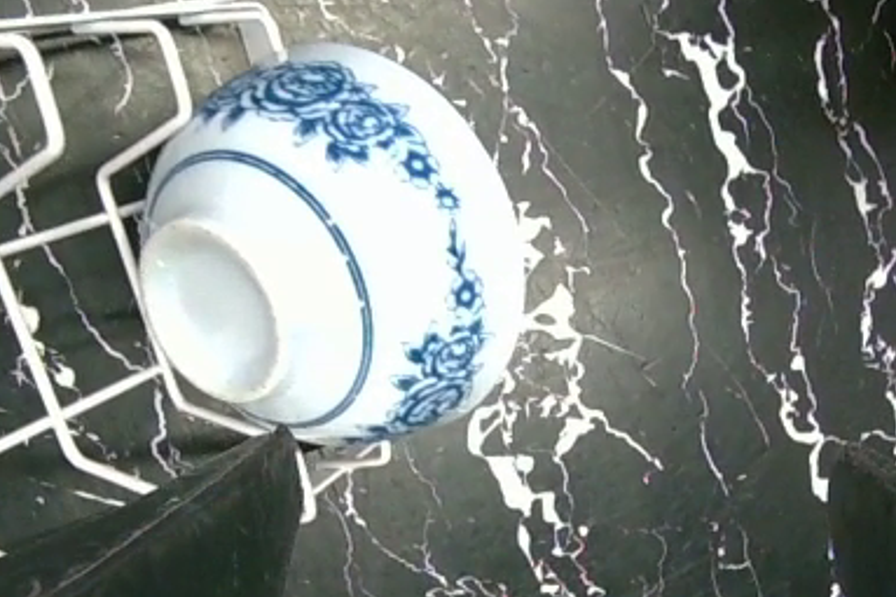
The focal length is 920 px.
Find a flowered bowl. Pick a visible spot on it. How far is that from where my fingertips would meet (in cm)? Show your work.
Where the fingertips would meet: pixel (559, 455), depth ≈ 14.9 cm
Flowered bowl: pixel (335, 256), depth ≈ 21.5 cm
Forward = object depth - fingertip depth = 21.5 - 14.9 = 6.6 cm
Right of the fingertips ≈ -5.3 cm
Down from the fingertips ≈ -3.8 cm
Distance = √(forward² + right² + down²) = √(6.6² + (-5.3)² + (-3.8)²) = 9.3 cm
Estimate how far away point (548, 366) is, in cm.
36.8
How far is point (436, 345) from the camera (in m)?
0.231
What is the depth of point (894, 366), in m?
0.440
